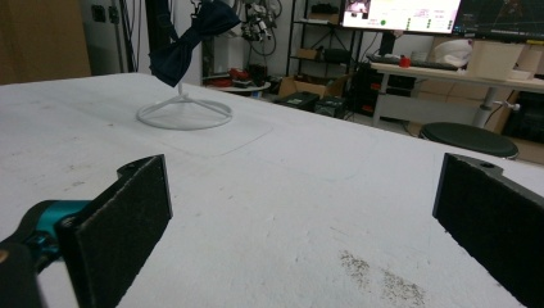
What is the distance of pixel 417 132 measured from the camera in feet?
7.66

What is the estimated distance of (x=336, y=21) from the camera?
272.4cm

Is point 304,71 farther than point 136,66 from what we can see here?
Yes

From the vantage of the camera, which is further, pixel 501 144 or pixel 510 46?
pixel 510 46

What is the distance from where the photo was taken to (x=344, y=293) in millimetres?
158

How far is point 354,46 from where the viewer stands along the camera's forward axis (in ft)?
9.65

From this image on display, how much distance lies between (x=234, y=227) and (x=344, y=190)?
4.40 inches

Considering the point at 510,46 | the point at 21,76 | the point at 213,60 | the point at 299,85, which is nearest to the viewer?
the point at 510,46

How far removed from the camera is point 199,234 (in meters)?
0.19

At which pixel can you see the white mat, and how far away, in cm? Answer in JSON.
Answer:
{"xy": [289, 193], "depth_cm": 24.7}

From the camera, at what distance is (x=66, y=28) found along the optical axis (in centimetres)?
175.6

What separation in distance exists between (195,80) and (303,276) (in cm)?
255.6

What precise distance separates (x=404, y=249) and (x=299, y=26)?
10.708 ft

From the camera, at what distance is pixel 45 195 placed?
21.6 cm

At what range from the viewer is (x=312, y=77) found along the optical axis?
2.84m

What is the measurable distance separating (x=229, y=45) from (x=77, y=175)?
9.949 ft

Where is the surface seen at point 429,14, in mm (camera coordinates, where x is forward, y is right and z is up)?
(1461, 830, 733)

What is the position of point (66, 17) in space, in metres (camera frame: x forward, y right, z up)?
(1.743, -1.297, 0.858)
